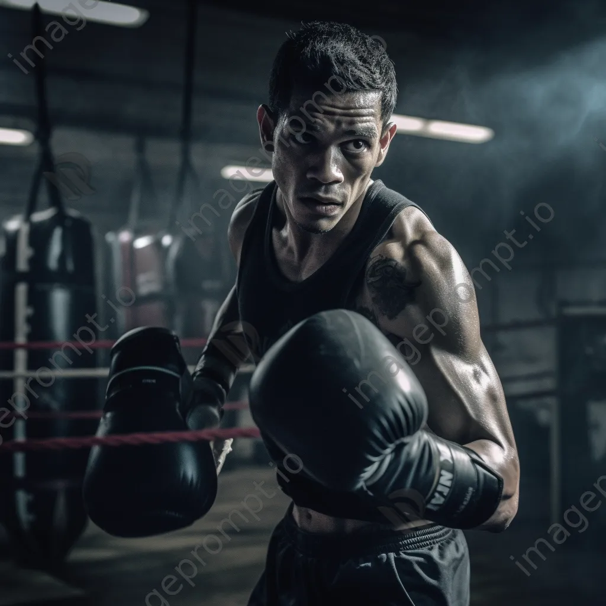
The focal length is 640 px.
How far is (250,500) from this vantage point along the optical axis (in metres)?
3.81

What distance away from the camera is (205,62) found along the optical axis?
15.9 feet

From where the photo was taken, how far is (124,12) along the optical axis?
3.96m

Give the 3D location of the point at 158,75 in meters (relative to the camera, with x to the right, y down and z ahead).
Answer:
(-1.13, -1.78, 5.01)

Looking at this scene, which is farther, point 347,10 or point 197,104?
point 197,104

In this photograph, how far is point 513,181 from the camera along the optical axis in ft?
19.5

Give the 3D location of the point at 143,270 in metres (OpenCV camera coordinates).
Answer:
(-1.13, -0.23, 4.52)

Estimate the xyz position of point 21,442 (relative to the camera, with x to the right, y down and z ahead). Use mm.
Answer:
(-505, 251, 1148)

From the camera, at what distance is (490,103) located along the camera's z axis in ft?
17.6

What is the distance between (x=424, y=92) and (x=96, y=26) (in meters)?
2.56

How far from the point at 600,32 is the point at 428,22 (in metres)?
1.14

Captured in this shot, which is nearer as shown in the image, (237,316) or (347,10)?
(237,316)

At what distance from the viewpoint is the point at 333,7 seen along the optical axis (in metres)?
3.61

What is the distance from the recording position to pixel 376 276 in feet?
3.11

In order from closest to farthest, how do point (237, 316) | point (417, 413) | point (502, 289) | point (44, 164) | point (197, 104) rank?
point (417, 413)
point (237, 316)
point (44, 164)
point (197, 104)
point (502, 289)

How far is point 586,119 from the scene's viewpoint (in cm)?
478

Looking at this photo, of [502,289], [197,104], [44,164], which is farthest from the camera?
[502,289]

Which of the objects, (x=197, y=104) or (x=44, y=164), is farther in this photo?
(x=197, y=104)

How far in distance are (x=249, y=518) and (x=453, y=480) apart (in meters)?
3.13

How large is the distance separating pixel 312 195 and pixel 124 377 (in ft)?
1.72

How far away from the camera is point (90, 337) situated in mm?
3248

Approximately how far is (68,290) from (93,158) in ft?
12.3

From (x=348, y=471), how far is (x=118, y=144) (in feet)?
20.3
